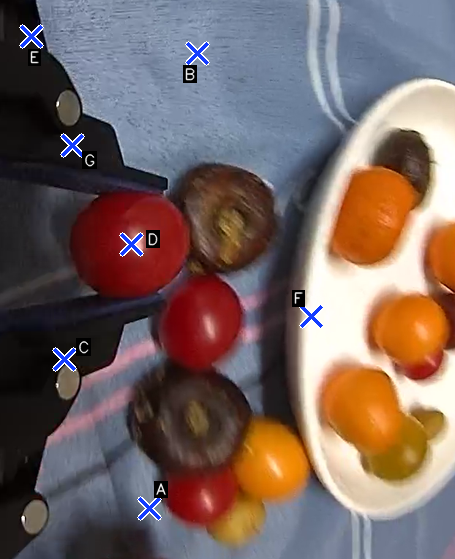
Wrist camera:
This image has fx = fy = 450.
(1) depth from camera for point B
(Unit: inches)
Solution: About 6.3 inches from the camera.
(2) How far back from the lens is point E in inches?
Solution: I'd say 2.9 inches.
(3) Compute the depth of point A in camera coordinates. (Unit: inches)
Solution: 6.6 inches, roughly.
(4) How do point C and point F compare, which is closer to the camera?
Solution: It looks like point C is nearer.
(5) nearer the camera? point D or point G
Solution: Going with point G.
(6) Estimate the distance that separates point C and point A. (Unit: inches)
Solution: My estimate is 4.6 inches.
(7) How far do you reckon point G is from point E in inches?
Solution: The distance is about 1.0 inches.
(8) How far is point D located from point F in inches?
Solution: It comes to 3.2 inches.
